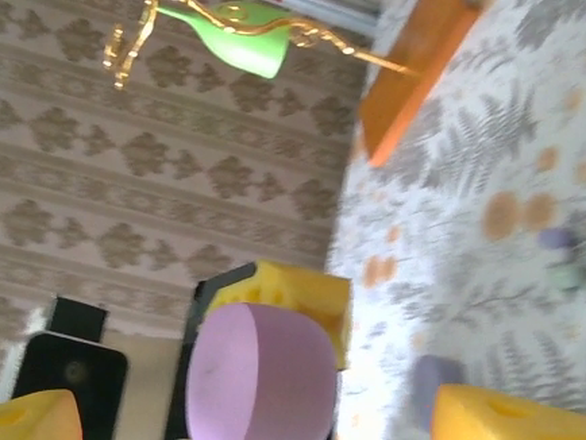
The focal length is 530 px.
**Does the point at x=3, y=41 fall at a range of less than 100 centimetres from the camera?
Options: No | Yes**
Yes

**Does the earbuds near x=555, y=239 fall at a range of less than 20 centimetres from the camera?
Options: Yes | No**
No

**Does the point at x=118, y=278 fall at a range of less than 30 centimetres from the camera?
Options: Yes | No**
No

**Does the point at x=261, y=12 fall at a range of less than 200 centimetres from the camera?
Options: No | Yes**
Yes

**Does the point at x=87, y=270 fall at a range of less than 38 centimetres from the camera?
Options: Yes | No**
No

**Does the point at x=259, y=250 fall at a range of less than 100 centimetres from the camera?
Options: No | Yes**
Yes

